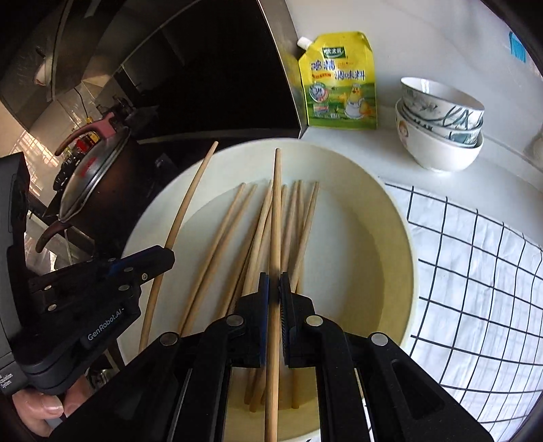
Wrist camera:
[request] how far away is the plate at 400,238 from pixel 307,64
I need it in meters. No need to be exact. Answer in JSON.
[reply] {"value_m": 0.31}
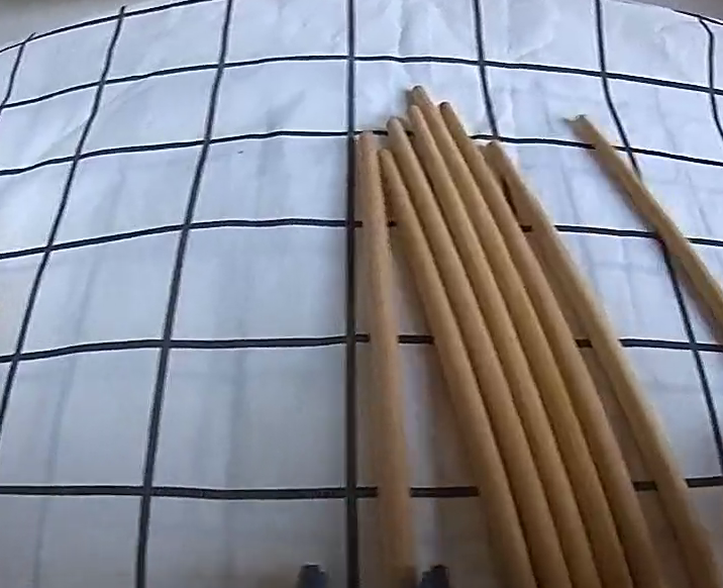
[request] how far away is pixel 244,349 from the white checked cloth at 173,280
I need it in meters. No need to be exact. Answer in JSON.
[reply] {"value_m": 0.03}
